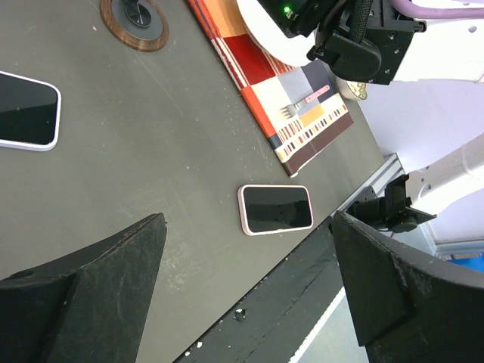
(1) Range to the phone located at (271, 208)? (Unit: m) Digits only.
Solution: 0.467
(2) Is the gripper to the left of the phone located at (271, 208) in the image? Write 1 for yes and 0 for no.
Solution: 1
